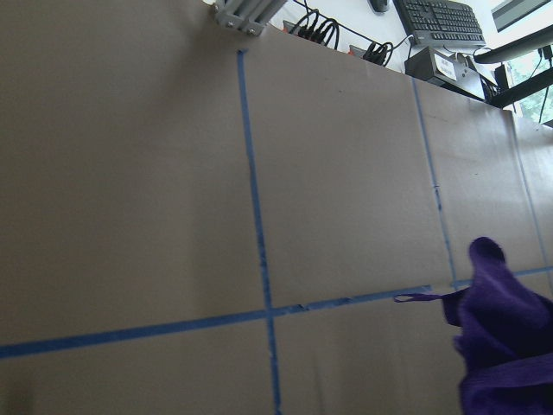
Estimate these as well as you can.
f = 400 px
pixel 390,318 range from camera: 572 mm
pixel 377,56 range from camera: 812 mm
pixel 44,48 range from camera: 384 mm
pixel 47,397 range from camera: 314 mm
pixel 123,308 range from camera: 365 mm
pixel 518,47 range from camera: 900 mm
